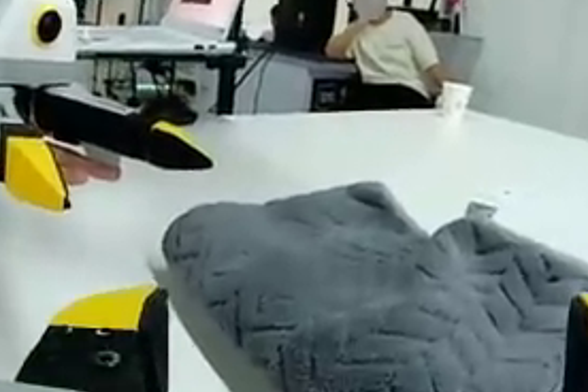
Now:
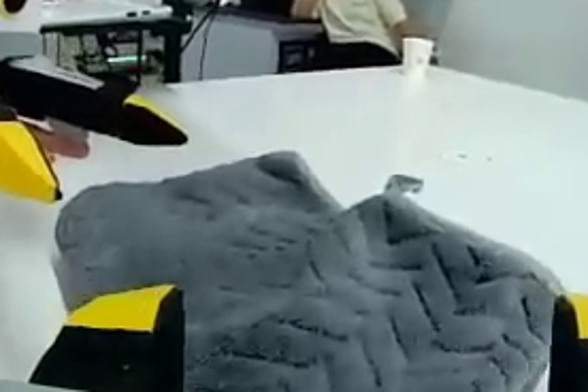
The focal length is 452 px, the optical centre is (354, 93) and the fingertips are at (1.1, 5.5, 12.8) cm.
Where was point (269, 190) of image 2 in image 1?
[361, 214]
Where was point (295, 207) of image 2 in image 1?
[385, 229]
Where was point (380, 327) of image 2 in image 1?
[480, 314]
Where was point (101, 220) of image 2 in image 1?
[215, 234]
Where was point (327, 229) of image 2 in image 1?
[423, 244]
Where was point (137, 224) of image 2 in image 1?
[253, 238]
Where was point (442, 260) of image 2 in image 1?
[521, 266]
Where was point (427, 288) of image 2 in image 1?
[510, 287]
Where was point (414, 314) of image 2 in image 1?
[503, 306]
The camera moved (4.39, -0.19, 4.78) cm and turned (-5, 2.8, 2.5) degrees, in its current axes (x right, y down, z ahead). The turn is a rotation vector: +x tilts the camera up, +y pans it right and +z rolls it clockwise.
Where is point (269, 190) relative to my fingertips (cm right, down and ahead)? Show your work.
Same point in image 1: (361, 214)
Lens distortion: small
With the camera's turn undone = (361, 214) rotated by (5, -2.8, -2.5) degrees = (343, 173)
Shift in x = 343 - 269 = 74 px
Pixels from centre = 343 - 354 = -11 px
Depth = (focal length * move right - pixels from centre * move ahead) / shift = (452 * 4.39 - (-11) * 4.78) / 74 = (1984.28 - (-52.58)) / 74 = 2036.86 / 74 = 27.5 cm
Right of the camera ≈ -5.3 cm
Down from the camera ≈ 6.1 cm
Offset = (right, down, depth) - fingertips = (-5.3, 6.1, 27.5) - (1.1, 5.5, 12.8) = (-6.4, 0.6, 14.7) cm
Between the fingers? no
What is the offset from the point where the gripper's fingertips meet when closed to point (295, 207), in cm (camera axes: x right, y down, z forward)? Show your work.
Same point in image 1: (385, 229)
Lens distortion: small
With the camera's turn undone = (385, 229) rotated by (5, -2.8, -2.5) degrees = (367, 186)
Shift in x = 367 - 295 = 72 px
Pixels from centre = 367 - 354 = 13 px
Depth = (focal length * move right - pixels from centre * move ahead) / shift = (452 * 4.39 - 13 * 4.78) / 72 = (1984.28 - 62.14) / 72 = 1922.14 / 72 = 26.7 cm
Right of the camera ≈ -3.6 cm
Down from the camera ≈ 7.0 cm
Offset = (right, down, depth) - fingertips = (-3.6, 7.0, 26.7) - (1.1, 5.5, 12.8) = (-4.7, 1.5, 13.9) cm
Between the fingers? no
